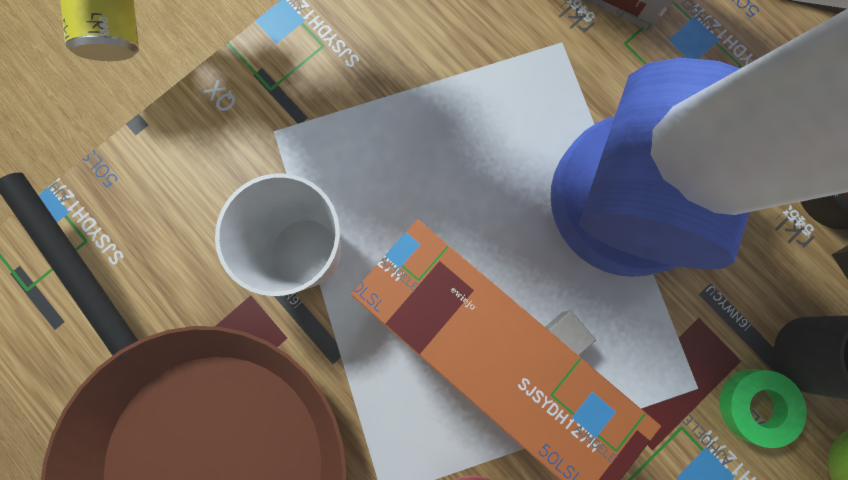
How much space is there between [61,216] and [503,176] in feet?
1.349

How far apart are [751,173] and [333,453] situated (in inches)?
14.19

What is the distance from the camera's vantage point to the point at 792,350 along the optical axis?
0.475m

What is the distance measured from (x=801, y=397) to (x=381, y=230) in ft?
1.274

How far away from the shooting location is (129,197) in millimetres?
521

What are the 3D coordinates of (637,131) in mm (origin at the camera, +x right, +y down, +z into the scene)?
(149, -76, 392)

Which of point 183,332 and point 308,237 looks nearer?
point 183,332

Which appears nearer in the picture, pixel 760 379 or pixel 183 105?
pixel 760 379

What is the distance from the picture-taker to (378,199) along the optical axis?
0.521 m

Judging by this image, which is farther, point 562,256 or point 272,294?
point 562,256

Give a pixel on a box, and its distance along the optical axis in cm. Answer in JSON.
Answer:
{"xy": [505, 360], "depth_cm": 34.0}

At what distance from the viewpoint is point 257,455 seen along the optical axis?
48.2 centimetres

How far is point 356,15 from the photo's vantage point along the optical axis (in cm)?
55.0

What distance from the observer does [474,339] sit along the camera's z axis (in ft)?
1.121

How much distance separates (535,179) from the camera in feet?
1.719

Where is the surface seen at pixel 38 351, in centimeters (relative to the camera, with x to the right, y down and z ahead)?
(-34.3, 9.9, 49.9)

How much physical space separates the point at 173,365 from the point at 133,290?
0.260 feet

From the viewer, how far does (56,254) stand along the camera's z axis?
0.451m
